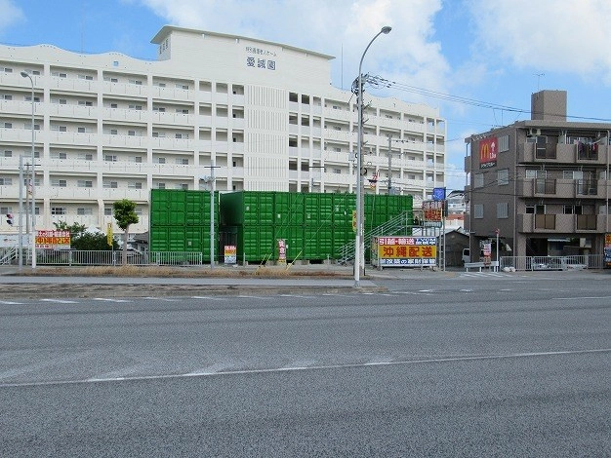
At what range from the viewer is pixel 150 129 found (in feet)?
213

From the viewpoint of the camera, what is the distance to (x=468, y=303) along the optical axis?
19.3 meters

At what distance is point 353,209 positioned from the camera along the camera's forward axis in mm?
44062

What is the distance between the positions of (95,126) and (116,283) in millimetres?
42560

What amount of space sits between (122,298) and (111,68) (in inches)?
1941

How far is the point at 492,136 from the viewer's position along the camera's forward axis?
1857 inches

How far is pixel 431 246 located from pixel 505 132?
43.5 feet

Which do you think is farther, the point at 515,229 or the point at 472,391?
the point at 515,229

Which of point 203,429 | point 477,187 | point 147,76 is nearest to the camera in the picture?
point 203,429

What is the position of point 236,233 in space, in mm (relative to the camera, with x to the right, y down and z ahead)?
(-4666, 298, 42250)

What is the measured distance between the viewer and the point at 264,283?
2670 cm

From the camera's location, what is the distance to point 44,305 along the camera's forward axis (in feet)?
57.0

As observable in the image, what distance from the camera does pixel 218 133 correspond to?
6894 centimetres

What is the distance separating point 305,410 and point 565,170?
142 ft

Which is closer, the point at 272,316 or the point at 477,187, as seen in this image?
the point at 272,316

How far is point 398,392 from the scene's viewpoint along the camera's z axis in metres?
7.43

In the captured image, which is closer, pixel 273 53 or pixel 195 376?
pixel 195 376

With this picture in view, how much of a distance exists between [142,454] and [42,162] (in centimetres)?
6113

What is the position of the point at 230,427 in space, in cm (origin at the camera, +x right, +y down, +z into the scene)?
(-71, 190, 596)

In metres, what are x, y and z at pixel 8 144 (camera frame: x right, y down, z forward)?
(-28.23, -8.02, 59.19)

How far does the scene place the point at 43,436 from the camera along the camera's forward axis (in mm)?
5648

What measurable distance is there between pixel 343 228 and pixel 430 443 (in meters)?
37.4

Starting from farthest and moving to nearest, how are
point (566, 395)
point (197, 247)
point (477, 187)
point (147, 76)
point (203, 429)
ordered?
1. point (147, 76)
2. point (477, 187)
3. point (197, 247)
4. point (566, 395)
5. point (203, 429)
